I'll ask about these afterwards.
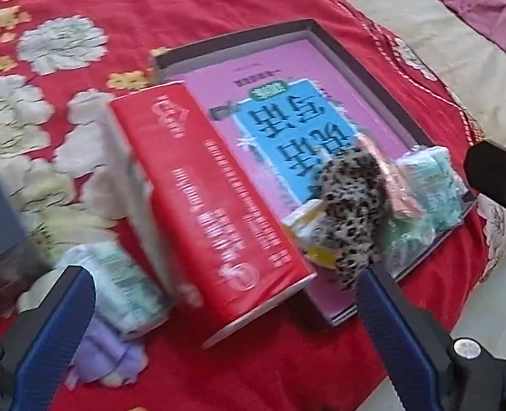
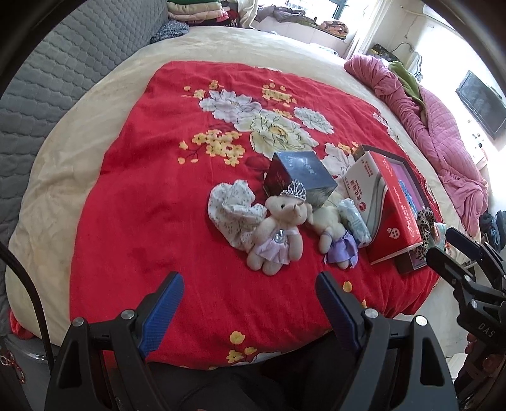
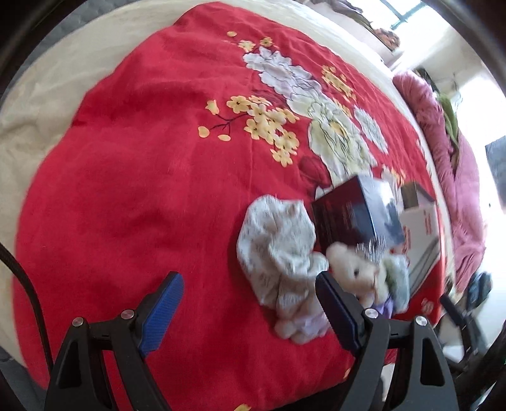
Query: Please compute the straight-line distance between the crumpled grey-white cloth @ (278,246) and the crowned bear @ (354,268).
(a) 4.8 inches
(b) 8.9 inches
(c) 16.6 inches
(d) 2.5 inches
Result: (d)
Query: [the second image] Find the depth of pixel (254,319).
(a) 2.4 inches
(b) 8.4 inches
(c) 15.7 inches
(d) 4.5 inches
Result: (b)
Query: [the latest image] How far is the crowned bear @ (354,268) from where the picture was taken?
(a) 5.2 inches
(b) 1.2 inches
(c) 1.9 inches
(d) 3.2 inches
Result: (a)
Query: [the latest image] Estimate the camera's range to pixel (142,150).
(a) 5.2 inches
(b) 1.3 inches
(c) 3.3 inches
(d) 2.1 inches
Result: (a)
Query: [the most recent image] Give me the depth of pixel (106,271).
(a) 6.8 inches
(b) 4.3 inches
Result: (b)
